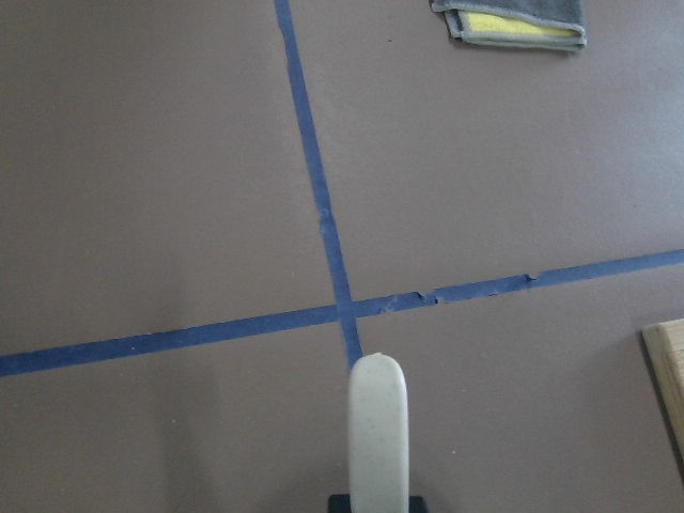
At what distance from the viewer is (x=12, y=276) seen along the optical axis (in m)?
0.25

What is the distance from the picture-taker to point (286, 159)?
30.5 centimetres

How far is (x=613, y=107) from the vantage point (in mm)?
395

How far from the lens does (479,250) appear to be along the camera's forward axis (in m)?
0.32

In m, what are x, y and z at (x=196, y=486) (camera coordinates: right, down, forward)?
(-0.071, 0.110, 0.241)

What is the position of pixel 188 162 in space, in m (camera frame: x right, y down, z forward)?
(-0.089, -0.056, 0.287)

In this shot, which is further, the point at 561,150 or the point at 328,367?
the point at 561,150

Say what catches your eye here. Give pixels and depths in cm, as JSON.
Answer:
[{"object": "handle", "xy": [379, 433], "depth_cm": 15.5}]

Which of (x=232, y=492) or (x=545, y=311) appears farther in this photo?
(x=545, y=311)

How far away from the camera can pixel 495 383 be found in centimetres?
29.9

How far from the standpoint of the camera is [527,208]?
13.50 inches

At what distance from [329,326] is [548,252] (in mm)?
163

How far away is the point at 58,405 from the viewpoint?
0.771 ft

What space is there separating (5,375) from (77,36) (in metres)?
0.20

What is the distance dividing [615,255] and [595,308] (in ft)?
0.15

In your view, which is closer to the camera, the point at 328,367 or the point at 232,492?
the point at 232,492

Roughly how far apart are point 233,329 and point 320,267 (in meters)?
0.06

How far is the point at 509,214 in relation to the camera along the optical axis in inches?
13.28
